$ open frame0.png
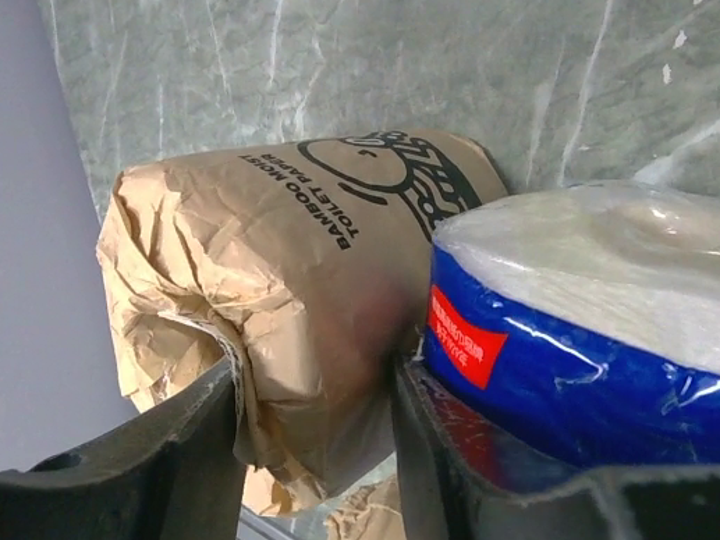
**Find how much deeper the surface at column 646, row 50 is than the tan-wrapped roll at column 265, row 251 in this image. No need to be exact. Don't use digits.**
five centimetres

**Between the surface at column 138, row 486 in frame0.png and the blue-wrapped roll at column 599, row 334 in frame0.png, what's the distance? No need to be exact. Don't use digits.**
seven centimetres

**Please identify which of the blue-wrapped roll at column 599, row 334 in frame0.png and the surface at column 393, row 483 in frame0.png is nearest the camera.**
the blue-wrapped roll at column 599, row 334 in frame0.png

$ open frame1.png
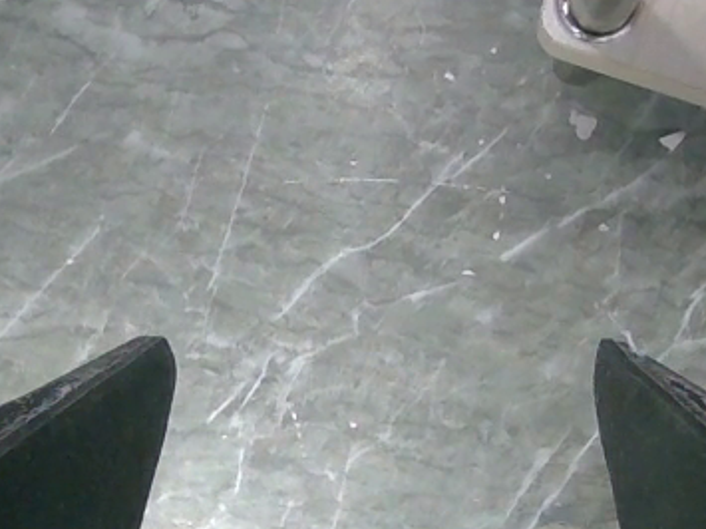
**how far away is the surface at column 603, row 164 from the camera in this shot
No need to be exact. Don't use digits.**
thirty-four centimetres

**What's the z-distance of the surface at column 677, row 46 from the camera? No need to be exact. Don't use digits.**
twenty-seven centimetres

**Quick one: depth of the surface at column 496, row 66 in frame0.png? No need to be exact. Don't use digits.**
nineteen centimetres

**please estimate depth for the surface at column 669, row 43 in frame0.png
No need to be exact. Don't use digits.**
sixteen centimetres

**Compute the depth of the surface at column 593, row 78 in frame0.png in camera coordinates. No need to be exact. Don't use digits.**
seventeen centimetres

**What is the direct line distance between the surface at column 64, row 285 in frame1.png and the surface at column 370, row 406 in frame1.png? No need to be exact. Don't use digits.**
fifteen centimetres

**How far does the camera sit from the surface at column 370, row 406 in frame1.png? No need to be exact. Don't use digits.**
thirty-five centimetres

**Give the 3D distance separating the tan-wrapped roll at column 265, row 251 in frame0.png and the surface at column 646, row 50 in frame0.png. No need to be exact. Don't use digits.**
thirteen centimetres

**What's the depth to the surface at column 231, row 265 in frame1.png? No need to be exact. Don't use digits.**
thirty-six centimetres

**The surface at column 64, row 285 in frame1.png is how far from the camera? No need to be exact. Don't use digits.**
thirty-seven centimetres

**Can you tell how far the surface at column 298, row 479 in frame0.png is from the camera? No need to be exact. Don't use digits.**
twelve centimetres

